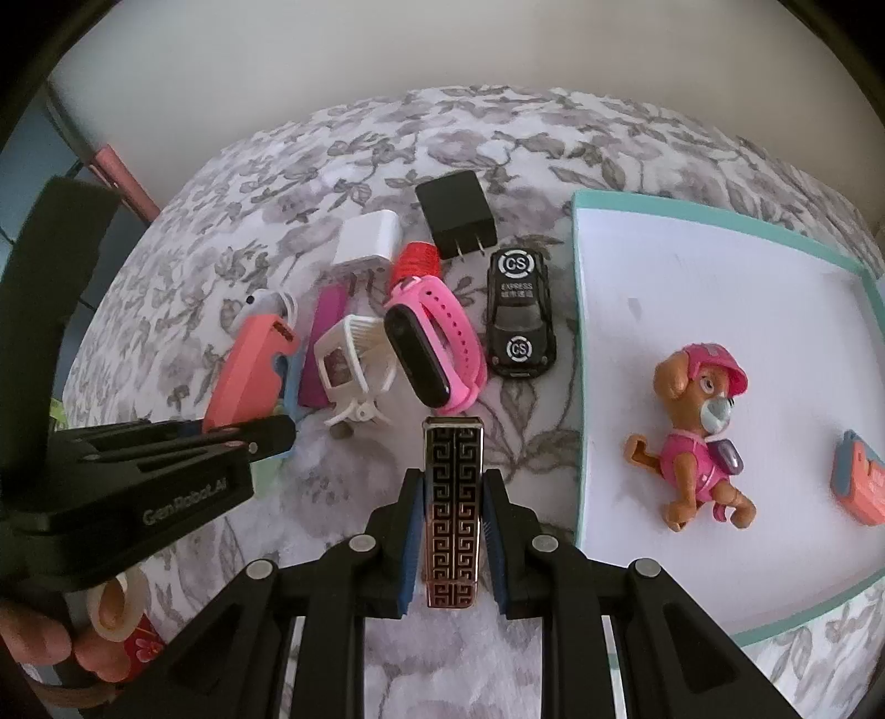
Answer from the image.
range to the pink wristband at (471, 380):
14.7 cm
required jaw opening for the black toy car:
3.0 cm
depth at the black toy car:
15.0 cm
sensor-to-white clip at (354, 355) distance:
13.2 cm
